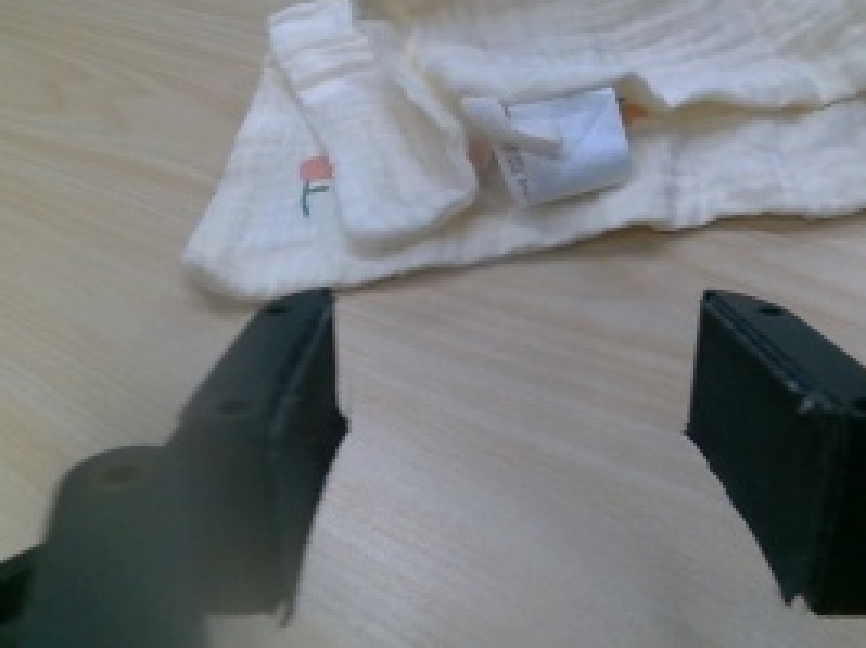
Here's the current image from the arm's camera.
Which is nearer in depth, the cloth or the white care label? Tell me briefly.
The white care label is closest.

How wide is the white care label from the gripper's point of view in millimeters? No need to be exact. Tell me briefly.
It's about 35 mm across.

